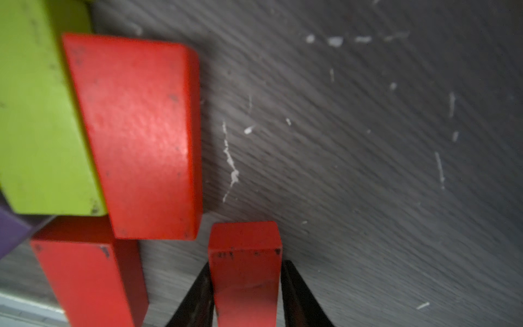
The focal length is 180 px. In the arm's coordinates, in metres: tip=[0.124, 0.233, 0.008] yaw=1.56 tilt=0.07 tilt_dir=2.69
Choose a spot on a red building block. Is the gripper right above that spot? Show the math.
Red building block: at (233, 274)
Where the gripper would land: (254, 269)
Offset right in the picture ~ -0.010 m
Offset up in the picture ~ 0.015 m (as if seen from straight overhead; perspective puts the point's pixel below the landing spot)
Picture right, in the arm's axes = (cos(yaw), sin(yaw)) = (cos(1.56), sin(1.56)) = (0.011, 1.000)
Picture up, in the arm's axes = (-sin(yaw), cos(yaw)) = (-1.000, 0.011)
Move = offset right * picture right + offset up * picture up = -0.010 * (0.011, 1.000) + 0.015 * (-1.000, 0.011) = (-0.015, -0.010) m
Goal = tip + move = (0.124, 0.233) + (-0.015, -0.010) = (0.109, 0.223) m
Distance to move = sqrt((-0.015)**2 + (-0.010)**2) = 0.018 m
Lined up (within 0.02 m)? 0.018 < 0.02, so yes
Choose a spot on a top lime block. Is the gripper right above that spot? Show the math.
Top lime block: at (49, 183)
Where the gripper would land: (254, 269)
Offset right in the picture ~ -0.062 m
Offset up in the picture ~ 0.058 m
Picture right, in the arm's axes = (cos(yaw), sin(yaw)) = (cos(1.56), sin(1.56)) = (0.011, 1.000)
Picture up, in the arm's axes = (-sin(yaw), cos(yaw)) = (-1.000, 0.011)
Move = offset right * picture right + offset up * picture up = -0.062 * (0.011, 1.000) + 0.058 * (-1.000, 0.011) = (-0.059, -0.061) m
Goal = tip + move = (0.124, 0.233) + (-0.059, -0.061) = (0.065, 0.172) m
Distance to move = sqrt((-0.059)**2 + (-0.061)**2) = 0.085 m
Lined up (within 0.02 m)? 0.085 >= 0.02, so no
